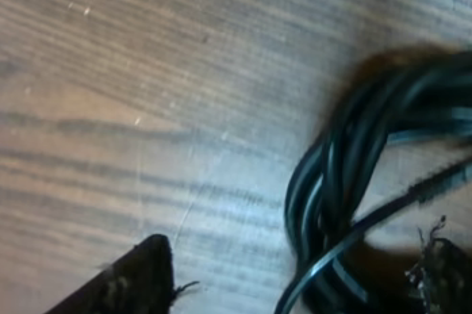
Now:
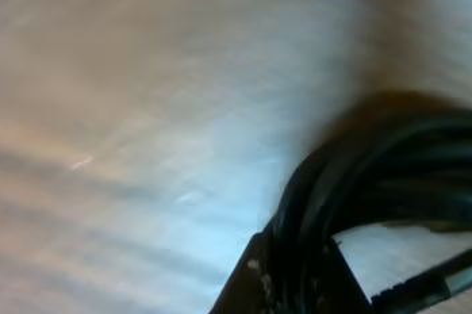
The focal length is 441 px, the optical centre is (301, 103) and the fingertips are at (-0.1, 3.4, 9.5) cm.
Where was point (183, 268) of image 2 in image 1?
[225, 197]
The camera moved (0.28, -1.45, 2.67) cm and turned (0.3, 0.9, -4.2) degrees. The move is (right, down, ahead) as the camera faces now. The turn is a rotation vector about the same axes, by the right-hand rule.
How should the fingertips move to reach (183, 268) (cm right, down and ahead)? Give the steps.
Same point in image 1: (225, 197)
Lens distortion: small
Without the rotation = (225, 197) rotated by (-0.3, -0.9, 4.2) degrees = (211, 194)
Disparity in y = 194 - 268 = -74 px
Pixels from centre = 194 - 103 = 91 px
Depth = (focal length * move down - pixels from centre * move ahead) / disparity = (441 * (-1.45) - 91 * 2.67) / (-74) = (-639.45 - 242.97) / (-74) = -882.42 / (-74) = 11.9 cm
Right of the camera = (x - centre x) * depth / focal length = (183 - 301) * 11.9 / 441 = -3.2 cm
Down from the camera = (y - centre y) * depth / focal length = (268 - 103) * 11.9 / 441 = 4.5 cm
Offset = (right, down, depth) - fingertips = (-3.2, 4.5, 11.9) - (-0.1, 3.4, 9.5) = (-3.1, 1.1, 2.4) cm
Would the fingertips close on that exact spot? no
